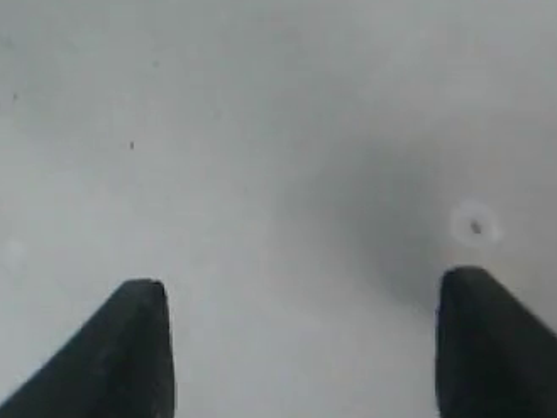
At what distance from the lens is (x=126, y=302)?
0.362ft

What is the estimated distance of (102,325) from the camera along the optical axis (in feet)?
0.34

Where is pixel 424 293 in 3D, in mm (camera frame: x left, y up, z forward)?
(-23, -13, 132)

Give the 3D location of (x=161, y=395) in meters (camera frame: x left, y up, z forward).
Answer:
(0.015, -0.024, 0.112)

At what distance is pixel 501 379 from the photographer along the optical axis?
93 mm

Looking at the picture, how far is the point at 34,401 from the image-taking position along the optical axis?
8.8 cm

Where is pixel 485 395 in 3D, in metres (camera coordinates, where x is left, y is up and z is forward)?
(-0.024, -0.021, 0.100)

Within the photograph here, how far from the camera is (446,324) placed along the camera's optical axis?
0.12m

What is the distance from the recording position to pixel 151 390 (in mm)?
107

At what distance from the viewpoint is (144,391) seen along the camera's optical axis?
104mm

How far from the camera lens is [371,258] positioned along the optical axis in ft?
0.44

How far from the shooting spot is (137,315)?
0.10m
